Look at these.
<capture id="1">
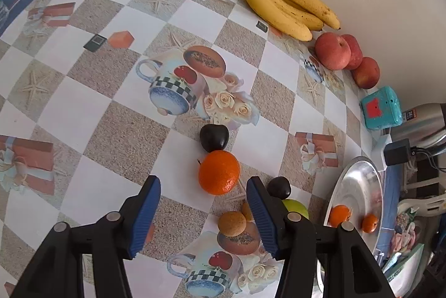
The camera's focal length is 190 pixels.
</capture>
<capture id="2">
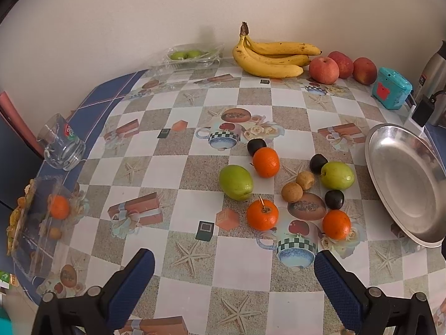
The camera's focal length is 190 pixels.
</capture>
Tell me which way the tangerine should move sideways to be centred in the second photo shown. left
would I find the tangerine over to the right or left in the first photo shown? right
